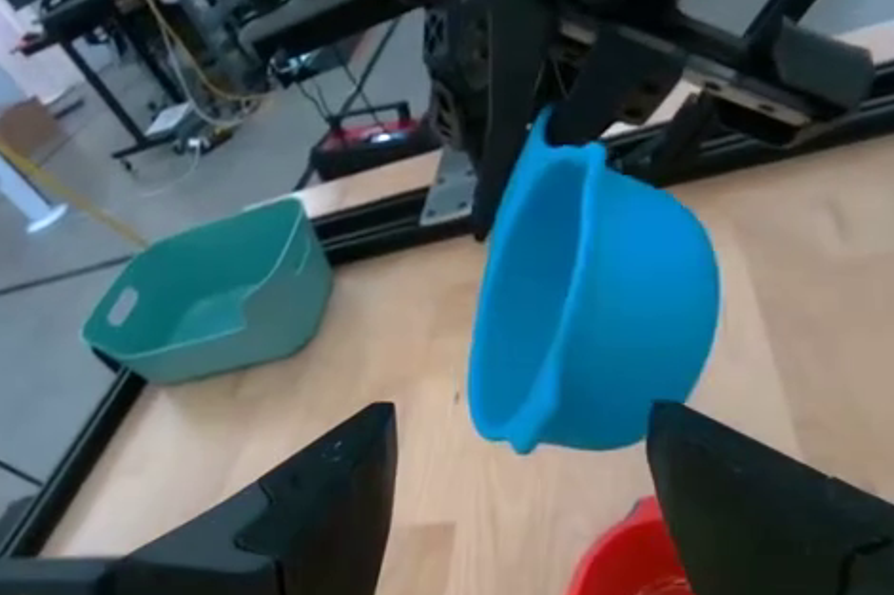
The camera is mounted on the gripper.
**Any idea how far the basket located at column 215, row 291 is from the blue cup located at column 596, row 291?
A: 0.335 meters B: 0.186 meters C: 0.104 meters D: 0.602 meters**
D

**How wide is the basket located at column 215, row 291 from the gripper's point of view?
A: 0.220 meters B: 0.452 meters**
A

**Tell me how far into the scene the blue cup located at column 596, row 291 sits, measured from the camera.
A: 0.108 meters B: 0.188 meters C: 0.062 meters**
A

